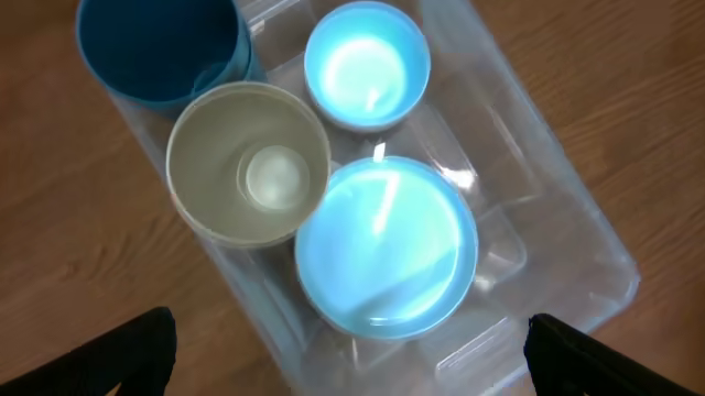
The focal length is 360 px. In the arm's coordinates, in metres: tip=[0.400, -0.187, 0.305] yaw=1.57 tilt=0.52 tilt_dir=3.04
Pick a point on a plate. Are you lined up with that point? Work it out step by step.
Plate: at (384, 248)
Spot straight below the gripper: (337, 248)
Gap right in the picture ≈ 0.051 m
Gap up in the picture ≈ 0.000 m
Picture right, in the arm's axes = (cos(yaw), sin(yaw)) = (cos(1.57), sin(1.57)) = (0.001, 1.000)
Picture up, in the arm's axes = (-sin(yaw), cos(yaw)) = (-1.000, 0.001)
Move = gap right × picture right + gap up × picture up = 0.051 × (0.001, 1.000) + 0.000 × (-1.000, 0.001) = (0.000, 0.051) m
Goal = tip + move = (0.400, -0.187) + (0.000, 0.051) = (0.400, -0.136) m
Length of the move = √(0.000² + 0.051²) = 0.051 m
Lined up (within 0.02 m)? 0.051 ≥ 0.02, so no
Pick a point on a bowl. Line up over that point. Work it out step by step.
Bowl: at (366, 66)
Spot straight below the gripper: (337, 248)
Gap right in the picture ≈ 0.026 m
Gap up in the picture ≈ 0.187 m
Picture right, in the arm's axes = (cos(yaw), sin(yaw)) = (cos(1.57), sin(1.57)) = (0.001, 1.000)
Picture up, in the arm's axes = (-sin(yaw), cos(yaw)) = (-1.000, 0.001)
Move = gap right × picture right + gap up × picture up = 0.026 × (0.001, 1.000) + 0.187 × (-1.000, 0.001) = (-0.187, 0.026) m
Goal = tip + move = (0.400, -0.187) + (-0.187, 0.026) = (0.213, -0.161) m
Length of the move = √((-0.187)² + 0.026²) = 0.189 m
Lined up before the move (within 0.02 m)? 0.189 ≥ 0.02, so no
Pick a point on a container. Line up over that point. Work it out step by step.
Container: at (573, 253)
Spot straight below the gripper: (337, 248)
Gap right in the picture ≈ 0.232 m
Gap up in the picture ≈ -0.001 m
Picture right, in the arm's axes = (cos(yaw), sin(yaw)) = (cos(1.57), sin(1.57)) = (0.001, 1.000)
Picture up, in the arm's axes = (-sin(yaw), cos(yaw)) = (-1.000, 0.001)
Move = gap right × picture right + gap up × picture up = 0.232 × (0.001, 1.000) + (-0.001) × (-1.000, 0.001) = (0.001, 0.232) m
Goal = tip + move = (0.400, -0.187) + (0.001, 0.232) = (0.401, 0.045) m
Length of the move = √(0.001² + 0.232²) = 0.232 m
Lined up before the move (within 0.02 m)? 0.232 ≥ 0.02, so no
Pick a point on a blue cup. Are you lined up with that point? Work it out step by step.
Blue cup: at (160, 50)
Spot straight below the gripper: (337, 248)
Gap right in the picture ≈ -0.134 m
Gap up in the picture ≈ 0.153 m
Picture right, in the arm's axes = (cos(yaw), sin(yaw)) = (cos(1.57), sin(1.57)) = (0.001, 1.000)
Picture up, in the arm's axes = (-sin(yaw), cos(yaw)) = (-1.000, 0.001)
Move = gap right × picture right + gap up × picture up = -0.134 × (0.001, 1.000) + 0.153 × (-1.000, 0.001) = (-0.153, -0.134) m
Goal = tip + move = (0.400, -0.187) + (-0.153, -0.134) = (0.247, -0.321) m
Length of the move = √((-0.153)² + (-0.134)²) = 0.203 m
Lined up (within 0.02 m)? 0.203 ≥ 0.02, so no
